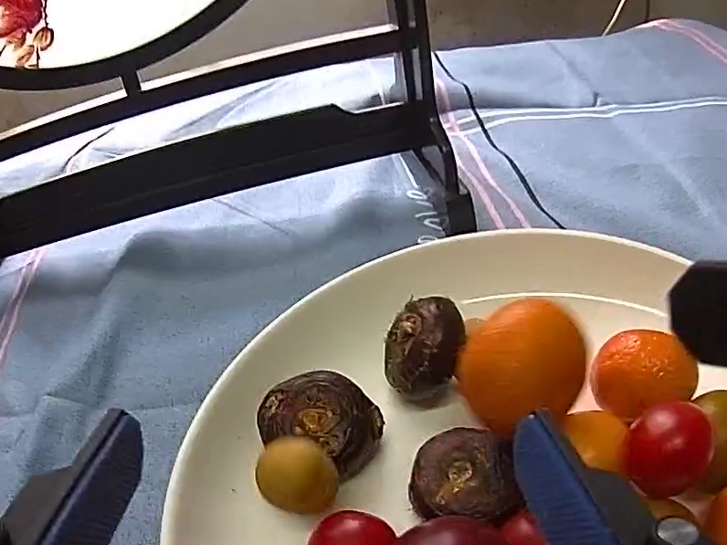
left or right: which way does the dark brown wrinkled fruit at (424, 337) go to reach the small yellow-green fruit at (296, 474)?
left

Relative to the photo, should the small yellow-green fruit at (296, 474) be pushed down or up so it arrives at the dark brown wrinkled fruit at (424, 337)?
up

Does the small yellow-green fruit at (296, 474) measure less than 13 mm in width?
no

